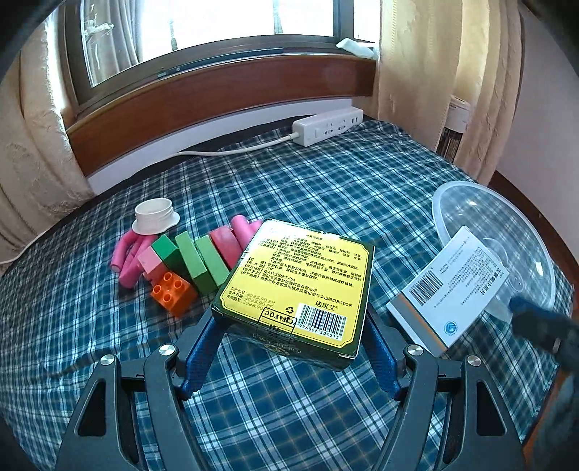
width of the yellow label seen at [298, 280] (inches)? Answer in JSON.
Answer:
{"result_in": 2}
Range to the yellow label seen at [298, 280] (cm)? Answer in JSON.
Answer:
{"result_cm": 10}
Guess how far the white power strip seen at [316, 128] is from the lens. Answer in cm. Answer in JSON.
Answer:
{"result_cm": 35}
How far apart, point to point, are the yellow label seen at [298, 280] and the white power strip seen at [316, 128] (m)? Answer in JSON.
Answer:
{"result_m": 0.34}
